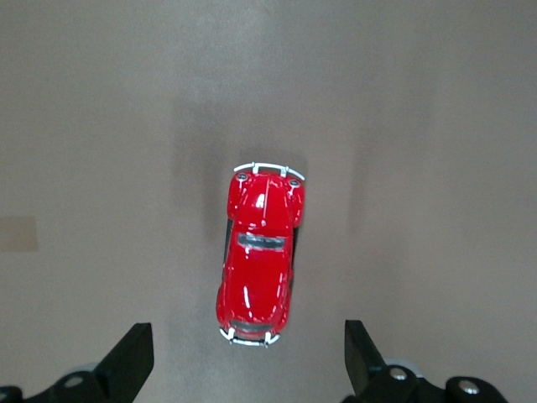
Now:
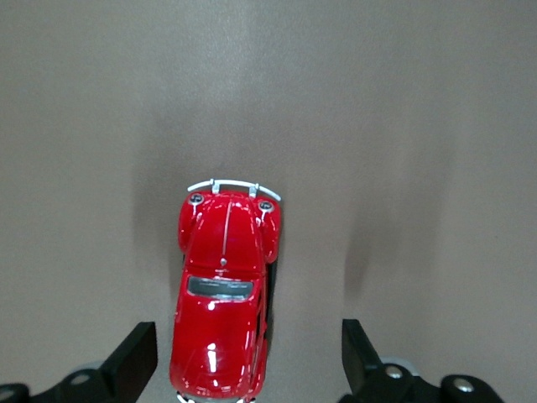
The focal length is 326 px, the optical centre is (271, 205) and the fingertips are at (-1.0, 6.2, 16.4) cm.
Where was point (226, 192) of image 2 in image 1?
[264, 172]
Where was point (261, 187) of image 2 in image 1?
[290, 169]
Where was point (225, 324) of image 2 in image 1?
[264, 269]
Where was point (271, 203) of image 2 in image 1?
[298, 181]
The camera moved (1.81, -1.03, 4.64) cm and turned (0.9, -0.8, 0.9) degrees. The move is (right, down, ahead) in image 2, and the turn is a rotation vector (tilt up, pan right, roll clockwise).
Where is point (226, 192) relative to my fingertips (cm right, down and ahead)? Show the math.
In image 1: (264, 172)
Lens distortion: small
Without the rotation = (264, 172) rotated by (-0.9, 0.8, -0.9) degrees = (268, 177)
Parallax in x = 268 - 226 = 42 px
Pixels from centre = 268 - 271 = -3 px
Depth = (focal length · move right - pixels from centre · move ahead) / parallax = (326 · 1.81 - (-3) · 4.64) / 42 = (590.06 - (-13.92)) / 42 = 603.98 / 42 = 14.4 cm
Right of the camera = (x - centre x) · depth / focal length = (226 - 271) · 14.4 / 326 = -2.0 cm
Down from the camera = (y - centre y) · depth / focal length = (192 - 205) · 14.4 / 326 = -0.6 cm
Offset = (right, down, depth) - fingertips = (-2.0, -0.6, 14.4) - (-1.0, 6.2, 16.4) = (-1.0, -6.8, -2.0) cm
If I closed now, would that point be between the fingertips? no
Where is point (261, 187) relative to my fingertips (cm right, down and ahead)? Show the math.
In image 1: (290, 169)
Lens distortion: small
Without the rotation = (290, 169) rotated by (-0.9, 0.8, -0.9) degrees = (294, 174)
Parallax in x = 294 - 261 = 33 px
Pixels from centre = 294 - 271 = 23 px
Depth = (focal length · move right - pixels from centre · move ahead) / parallax = (326 · 1.81 - 23 · 4.64) / 33 = (590.06 - 106.72) / 33 = 483.34 / 33 = 14.6 cm
Right of the camera = (x - centre x) · depth / focal length = (261 - 271) · 14.6 / 326 = -0.4 cm
Down from the camera = (y - centre y) · depth / focal length = (187 - 205) · 14.6 / 326 = -0.8 cm
Offset = (right, down, depth) - fingertips = (-0.4, -0.8, 14.6) - (-1.0, 6.2, 16.4) = (0.6, -7.0, -1.8) cm
If I closed now, would that point be between the fingertips? no
